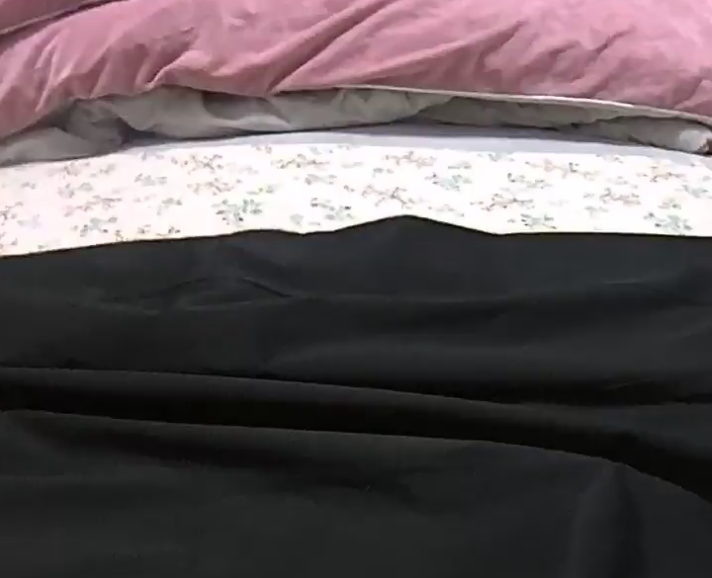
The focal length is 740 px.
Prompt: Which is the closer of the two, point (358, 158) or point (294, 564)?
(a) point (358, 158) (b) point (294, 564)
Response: b

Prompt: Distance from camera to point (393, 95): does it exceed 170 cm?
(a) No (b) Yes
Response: a

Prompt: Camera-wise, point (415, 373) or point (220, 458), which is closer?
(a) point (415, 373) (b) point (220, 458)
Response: b

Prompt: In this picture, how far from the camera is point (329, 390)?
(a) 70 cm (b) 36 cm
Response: b

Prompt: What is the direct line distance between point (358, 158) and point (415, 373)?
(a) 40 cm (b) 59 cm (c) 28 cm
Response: a

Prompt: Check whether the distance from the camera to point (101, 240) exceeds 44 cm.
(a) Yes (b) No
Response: a

